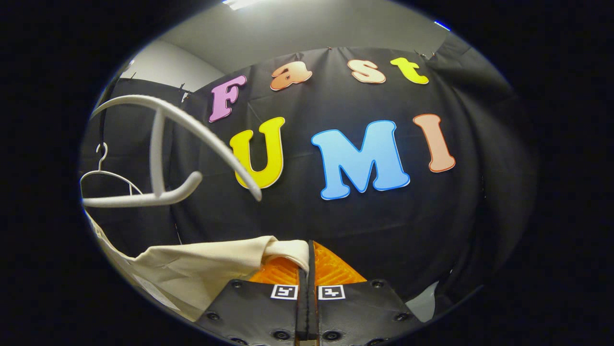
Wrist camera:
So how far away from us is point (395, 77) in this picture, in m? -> It's 0.513 m away.
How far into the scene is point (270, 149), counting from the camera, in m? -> Depth: 0.584 m.
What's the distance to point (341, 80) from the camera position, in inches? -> That's 22.1 in.
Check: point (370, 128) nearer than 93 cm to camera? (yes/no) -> Yes
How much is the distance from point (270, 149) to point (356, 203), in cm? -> Looks like 39.5 cm.
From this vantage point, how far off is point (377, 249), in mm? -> 456 mm from the camera.
